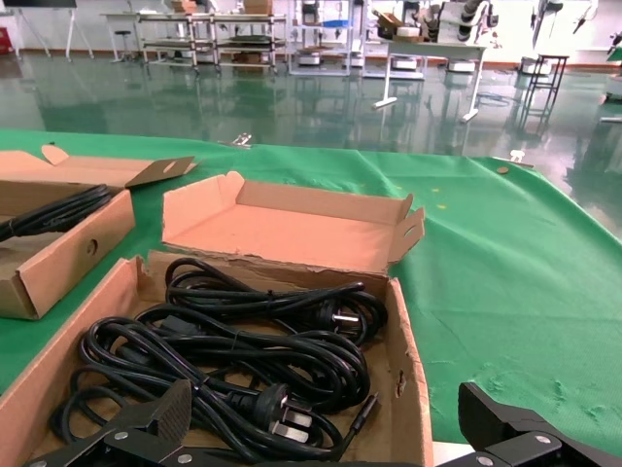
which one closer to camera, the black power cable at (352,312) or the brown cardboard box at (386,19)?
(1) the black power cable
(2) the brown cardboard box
1

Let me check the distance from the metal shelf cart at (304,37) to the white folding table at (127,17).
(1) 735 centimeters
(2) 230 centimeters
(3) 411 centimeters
2

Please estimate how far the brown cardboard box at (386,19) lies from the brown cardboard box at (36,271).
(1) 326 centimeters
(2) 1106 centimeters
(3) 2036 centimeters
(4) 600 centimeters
1

